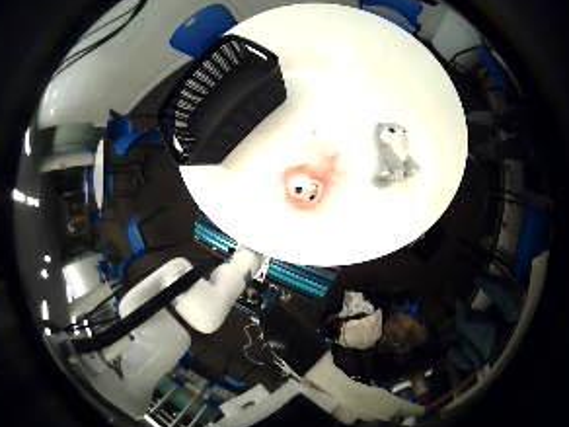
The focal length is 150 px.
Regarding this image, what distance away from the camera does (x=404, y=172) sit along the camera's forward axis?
265 millimetres

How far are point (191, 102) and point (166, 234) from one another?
200.7cm

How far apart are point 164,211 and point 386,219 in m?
2.311

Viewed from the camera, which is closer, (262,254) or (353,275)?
(262,254)

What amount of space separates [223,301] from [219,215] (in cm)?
27.9

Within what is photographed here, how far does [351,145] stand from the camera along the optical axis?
33.4 cm

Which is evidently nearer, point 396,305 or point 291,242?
point 291,242

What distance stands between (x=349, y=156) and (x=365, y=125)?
0.097 m

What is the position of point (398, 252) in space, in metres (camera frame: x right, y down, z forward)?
(0.908, 0.309, 0.964)

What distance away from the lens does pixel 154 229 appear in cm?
177.7

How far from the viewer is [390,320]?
0.712 meters

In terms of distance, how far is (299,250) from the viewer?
0.415 meters

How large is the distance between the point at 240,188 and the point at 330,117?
12.68 inches

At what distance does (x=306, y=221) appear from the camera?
397mm

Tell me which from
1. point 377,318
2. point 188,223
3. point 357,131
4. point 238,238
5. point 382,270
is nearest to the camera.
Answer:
point 357,131

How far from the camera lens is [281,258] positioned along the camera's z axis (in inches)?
17.09

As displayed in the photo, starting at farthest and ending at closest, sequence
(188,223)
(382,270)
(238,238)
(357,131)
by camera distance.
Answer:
(188,223) > (382,270) > (238,238) > (357,131)

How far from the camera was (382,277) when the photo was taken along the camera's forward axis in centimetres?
101.6

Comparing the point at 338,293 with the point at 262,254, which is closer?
the point at 262,254

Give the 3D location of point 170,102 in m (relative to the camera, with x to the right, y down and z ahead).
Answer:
(-0.379, -0.374, 0.328)

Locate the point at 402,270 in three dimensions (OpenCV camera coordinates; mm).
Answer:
(984, 469, 967)

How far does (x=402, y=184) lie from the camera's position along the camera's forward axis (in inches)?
12.33

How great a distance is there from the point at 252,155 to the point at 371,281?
4.175 ft
